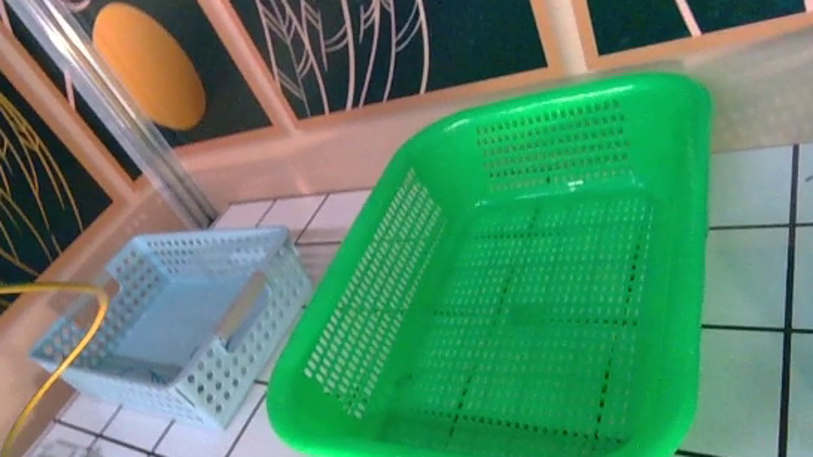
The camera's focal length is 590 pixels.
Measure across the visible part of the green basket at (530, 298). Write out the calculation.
Physical size ≈ 26.5 cm
Edge pixels: (326, 271), (703, 292)
Apparent size = √((703 − 326)² + (292 − 271)²) = 378 px
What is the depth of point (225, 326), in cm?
53.3
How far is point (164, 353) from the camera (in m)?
0.69
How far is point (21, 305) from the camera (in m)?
0.76
